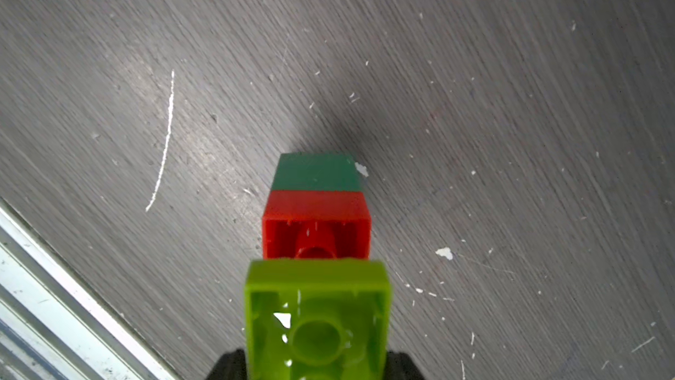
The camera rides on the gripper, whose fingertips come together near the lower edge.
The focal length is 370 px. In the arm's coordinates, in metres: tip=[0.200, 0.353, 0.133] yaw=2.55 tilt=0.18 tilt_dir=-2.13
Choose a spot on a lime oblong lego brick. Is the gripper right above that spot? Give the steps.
Lime oblong lego brick: at (316, 339)
Where the gripper would land: (324, 370)
Offset right in the image ≈ -0.001 m
Offset up in the image ≈ 0.020 m
Image right, in the arm's axes = (cos(yaw), sin(yaw)) = (cos(2.55), sin(2.55)) = (-0.830, 0.558)
Image up, in the arm's axes = (-sin(yaw), cos(yaw)) = (-0.558, -0.830)
Move = offset right × image right + offset up × image up = -0.001 × (-0.830, 0.558) + 0.020 × (-0.558, -0.830) = (-0.010, -0.017) m
Target = tip + move = (0.200, 0.353) + (-0.010, -0.017) = (0.190, 0.336) m
Distance to move = √((-0.010)² + (-0.017)²) = 0.01972 m
Lined up (within 0.02 m)? 0.01972 < 0.02, so yes
